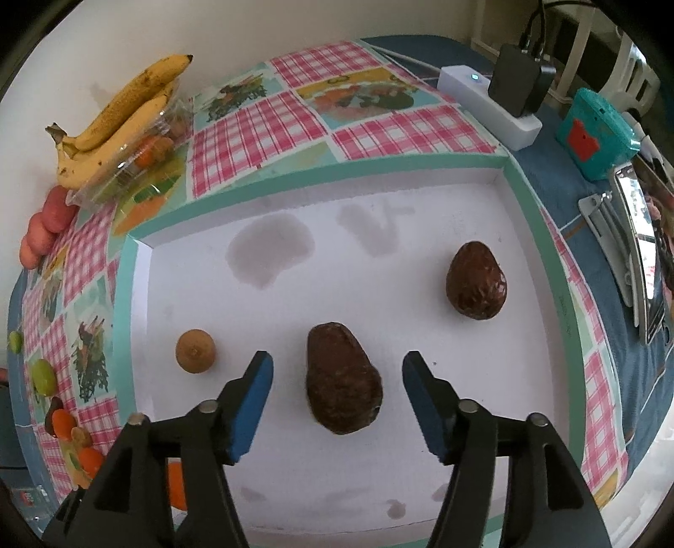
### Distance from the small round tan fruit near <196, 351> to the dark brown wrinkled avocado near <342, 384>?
Roughly 8.3 cm.

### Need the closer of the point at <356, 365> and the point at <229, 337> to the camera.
It's the point at <356, 365>.

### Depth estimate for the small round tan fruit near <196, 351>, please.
I'd say 12.6 cm.

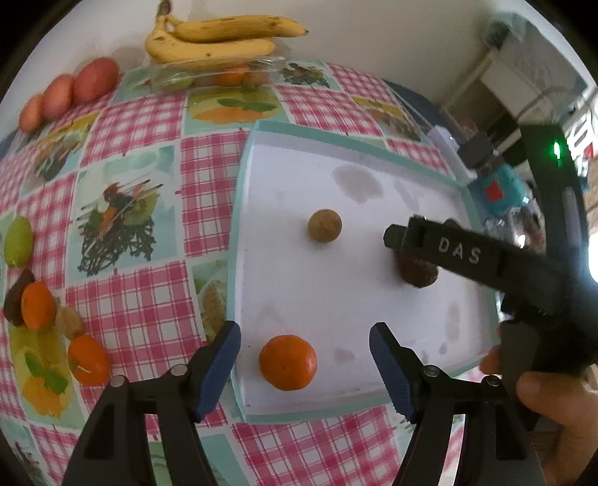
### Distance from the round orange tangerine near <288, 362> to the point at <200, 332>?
Roughly 6.5 cm.

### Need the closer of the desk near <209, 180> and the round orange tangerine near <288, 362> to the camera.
It's the round orange tangerine.

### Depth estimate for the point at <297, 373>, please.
I'd say 12.1 cm.

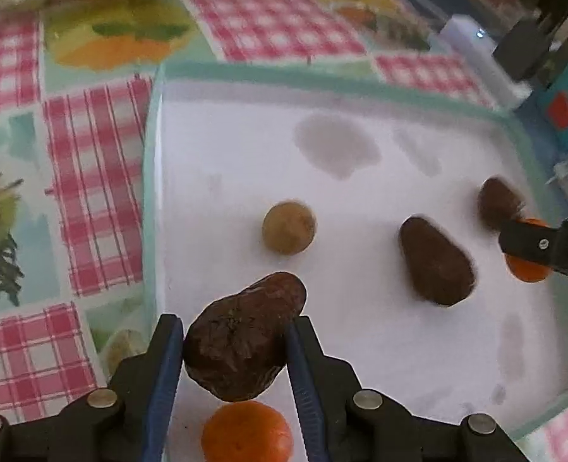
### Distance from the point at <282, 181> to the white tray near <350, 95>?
Roughly 7.9 cm.

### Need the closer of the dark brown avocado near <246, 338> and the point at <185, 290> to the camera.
It's the dark brown avocado near <246, 338>.

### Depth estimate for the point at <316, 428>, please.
I'd say 7.4 cm.

